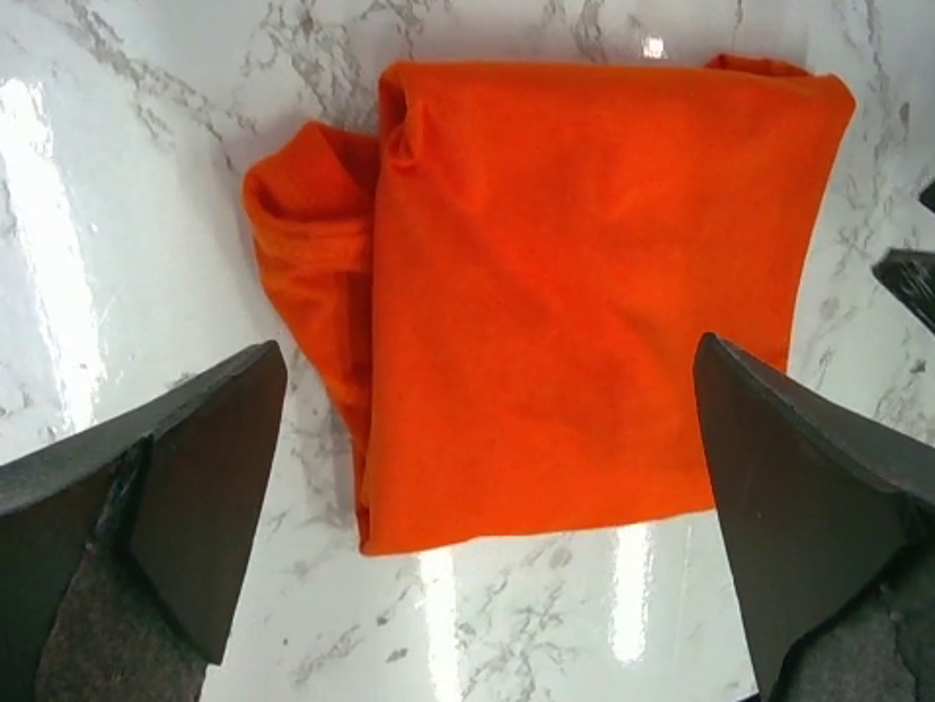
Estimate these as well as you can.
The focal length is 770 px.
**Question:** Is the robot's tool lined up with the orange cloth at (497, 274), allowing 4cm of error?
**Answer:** nope

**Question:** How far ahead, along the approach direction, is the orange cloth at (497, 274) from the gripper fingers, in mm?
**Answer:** 98mm

